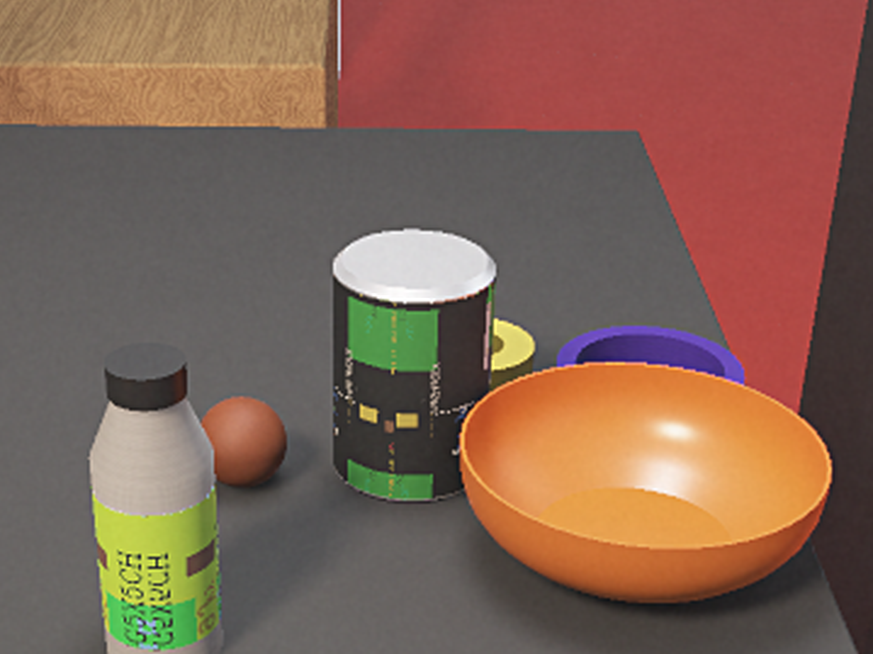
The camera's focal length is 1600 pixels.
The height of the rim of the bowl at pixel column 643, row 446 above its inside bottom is 4.8 cm.
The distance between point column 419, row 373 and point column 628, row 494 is 11.9 cm.
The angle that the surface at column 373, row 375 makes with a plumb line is 0 deg.
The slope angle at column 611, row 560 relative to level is 85 deg.
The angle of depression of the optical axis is 26 deg.
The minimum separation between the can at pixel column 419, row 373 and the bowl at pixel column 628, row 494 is 0.4 cm.
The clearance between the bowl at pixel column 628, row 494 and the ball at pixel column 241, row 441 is 8.9 cm.
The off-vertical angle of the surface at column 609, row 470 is 59 deg.
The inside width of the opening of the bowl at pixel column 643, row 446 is 15.5 cm.
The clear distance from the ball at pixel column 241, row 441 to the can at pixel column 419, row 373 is 2.3 cm.
